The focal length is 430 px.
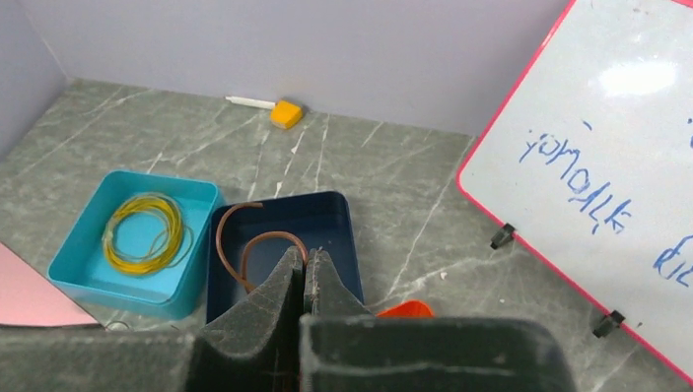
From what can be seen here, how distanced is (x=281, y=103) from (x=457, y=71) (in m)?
0.292

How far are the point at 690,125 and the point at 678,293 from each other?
0.169 meters

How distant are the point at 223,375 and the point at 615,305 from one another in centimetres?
55.4

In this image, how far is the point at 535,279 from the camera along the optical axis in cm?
55.1

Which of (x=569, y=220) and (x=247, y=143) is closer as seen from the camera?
(x=569, y=220)

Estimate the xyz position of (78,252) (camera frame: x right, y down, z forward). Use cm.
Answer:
(-37.1, 7.8, 56.8)

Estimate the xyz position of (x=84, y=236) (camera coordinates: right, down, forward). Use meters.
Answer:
(-0.367, 0.057, 0.576)

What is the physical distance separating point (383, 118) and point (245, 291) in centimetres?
36.1

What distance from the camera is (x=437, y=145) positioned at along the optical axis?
2.256ft

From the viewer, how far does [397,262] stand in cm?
57.2

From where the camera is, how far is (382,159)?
26.64 inches

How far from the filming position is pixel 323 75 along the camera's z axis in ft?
2.245

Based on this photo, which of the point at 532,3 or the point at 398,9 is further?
the point at 398,9

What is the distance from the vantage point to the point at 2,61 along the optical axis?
0.717 meters

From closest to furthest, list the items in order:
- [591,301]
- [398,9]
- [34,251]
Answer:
[591,301] < [398,9] < [34,251]

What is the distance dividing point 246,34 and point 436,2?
0.950ft

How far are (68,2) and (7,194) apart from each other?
1.108 feet

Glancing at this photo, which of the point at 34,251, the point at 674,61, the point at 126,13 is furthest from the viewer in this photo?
the point at 126,13

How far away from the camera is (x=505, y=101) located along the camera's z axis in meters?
0.557

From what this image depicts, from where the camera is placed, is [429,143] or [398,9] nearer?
[398,9]

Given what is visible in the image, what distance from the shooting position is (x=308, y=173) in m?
0.666

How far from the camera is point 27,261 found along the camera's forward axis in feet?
1.954

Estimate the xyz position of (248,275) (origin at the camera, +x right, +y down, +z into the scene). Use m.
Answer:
(-0.133, 0.108, 0.574)
